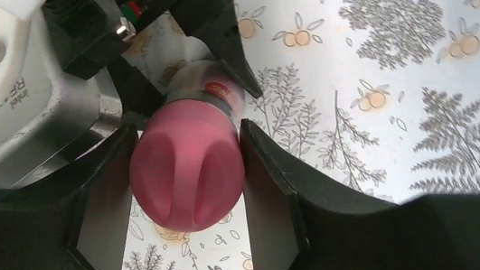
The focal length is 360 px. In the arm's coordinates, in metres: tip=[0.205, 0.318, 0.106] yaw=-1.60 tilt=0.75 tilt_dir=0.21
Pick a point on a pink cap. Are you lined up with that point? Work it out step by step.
Pink cap: pixel (186, 167)
Where the gripper would land if it went straight down: (188, 129)
Offset right in the picture ~ 0.007 m
Offset up in the picture ~ -0.003 m
Picture right, in the arm's axes = (cos(yaw), sin(yaw)) = (cos(-1.60), sin(-1.60)) = (-0.029, -1.000)
Picture up, in the arm's axes = (-sin(yaw), cos(yaw)) = (1.000, -0.029)
Move = offset right * picture right + offset up * picture up = 0.007 * (-0.029, -1.000) + (-0.003) * (1.000, -0.029) = (-0.003, -0.007) m
New position = tip + move = (0.205, 0.318) + (-0.003, -0.007) = (0.202, 0.311) m
Length of the move = sqrt((-0.003)**2 + (-0.007)**2) = 0.008 m
Lined up (within 0.02 m)? 0.008 < 0.02, so yes
